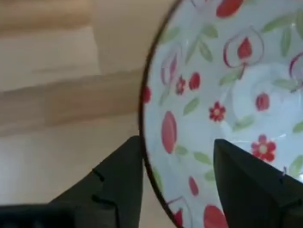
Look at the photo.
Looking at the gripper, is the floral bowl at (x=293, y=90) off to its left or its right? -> Going by the photo, right.
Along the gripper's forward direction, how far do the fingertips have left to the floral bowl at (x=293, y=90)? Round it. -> Around 3 cm to go.
